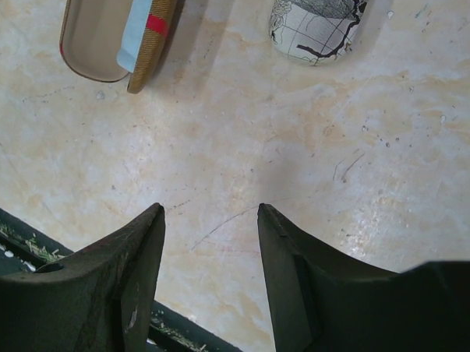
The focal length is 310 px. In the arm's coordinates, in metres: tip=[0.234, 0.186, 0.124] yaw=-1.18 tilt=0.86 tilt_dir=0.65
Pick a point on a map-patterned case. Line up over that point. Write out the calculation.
Map-patterned case: pixel (316, 15)
Spot straight below the gripper: (253, 185)
Error right in the picture ≈ 0.048 m
Error up in the picture ≈ 0.119 m
Picture right, in the arm's axes = (cos(yaw), sin(yaw)) = (cos(-1.18), sin(-1.18)) = (0.381, -0.925)
Picture up, in the arm's axes = (-sin(yaw), cos(yaw)) = (0.925, 0.381)
Move = error right · picture right + error up · picture up = 0.048 · (0.381, -0.925) + 0.119 · (0.925, 0.381) = (0.128, 0.001) m
Goal = tip + move = (0.234, 0.186) + (0.128, 0.001) = (0.362, 0.187) m
Length of the move = √(0.128² + 0.001²) = 0.128 m
Lined up before moving (within 0.02 m)? 0.128 ≥ 0.02, so no
